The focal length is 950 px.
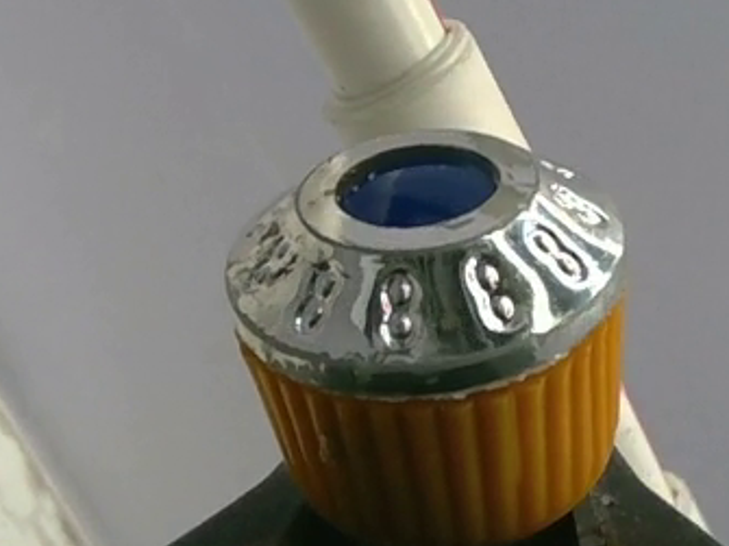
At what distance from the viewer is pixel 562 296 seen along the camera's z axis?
0.267 ft

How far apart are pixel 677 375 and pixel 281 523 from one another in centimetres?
55.3

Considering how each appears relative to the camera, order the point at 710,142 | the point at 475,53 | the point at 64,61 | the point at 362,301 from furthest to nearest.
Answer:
the point at 64,61 > the point at 710,142 > the point at 475,53 > the point at 362,301

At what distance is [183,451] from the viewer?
0.67 meters

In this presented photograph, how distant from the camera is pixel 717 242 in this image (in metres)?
0.58

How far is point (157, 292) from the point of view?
2.127 feet

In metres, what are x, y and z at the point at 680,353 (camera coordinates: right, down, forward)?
(0.208, 0.053, 0.600)

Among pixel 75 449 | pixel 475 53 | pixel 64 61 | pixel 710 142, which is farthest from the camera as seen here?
pixel 75 449

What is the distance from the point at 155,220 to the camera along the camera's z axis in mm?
638

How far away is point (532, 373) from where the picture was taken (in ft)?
0.27

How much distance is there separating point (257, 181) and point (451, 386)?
1.796 feet

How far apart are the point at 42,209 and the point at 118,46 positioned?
11.9 cm

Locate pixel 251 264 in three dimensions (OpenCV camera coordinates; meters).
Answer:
(-0.010, -0.001, 0.090)

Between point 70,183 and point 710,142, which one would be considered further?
point 70,183

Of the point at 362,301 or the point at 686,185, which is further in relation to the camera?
the point at 686,185

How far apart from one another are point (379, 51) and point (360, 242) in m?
0.10

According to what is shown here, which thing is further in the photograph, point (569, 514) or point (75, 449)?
point (75, 449)

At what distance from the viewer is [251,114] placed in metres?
0.61

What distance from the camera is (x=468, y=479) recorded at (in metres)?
0.09

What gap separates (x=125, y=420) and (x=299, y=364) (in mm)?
618

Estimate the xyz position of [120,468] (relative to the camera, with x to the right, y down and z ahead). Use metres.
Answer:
(-0.166, 0.137, 0.683)

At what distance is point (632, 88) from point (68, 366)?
0.42 metres

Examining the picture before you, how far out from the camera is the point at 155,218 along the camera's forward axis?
63.7 cm
